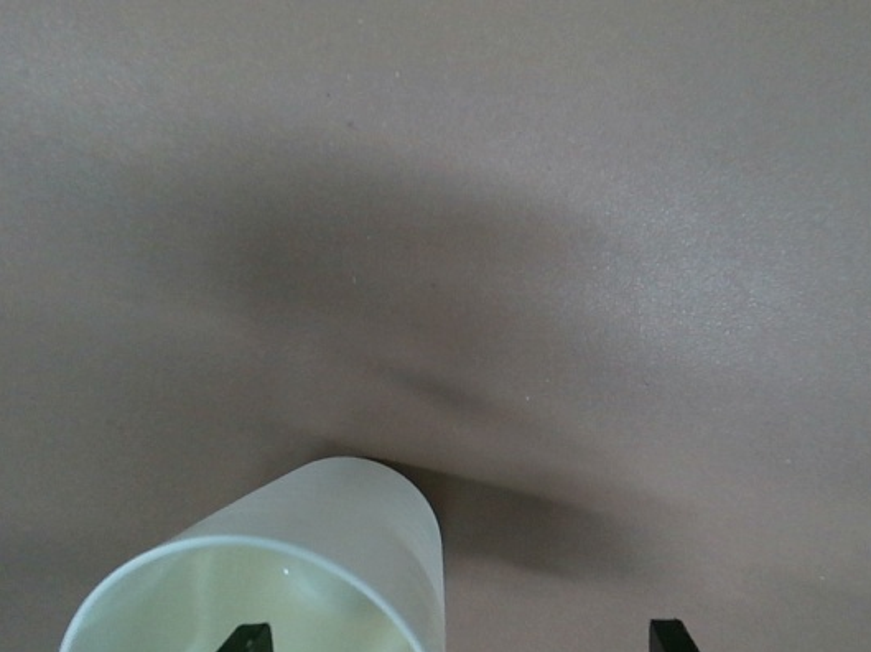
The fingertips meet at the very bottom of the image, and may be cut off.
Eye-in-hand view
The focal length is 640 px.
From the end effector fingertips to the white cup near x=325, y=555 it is 6.3 cm.
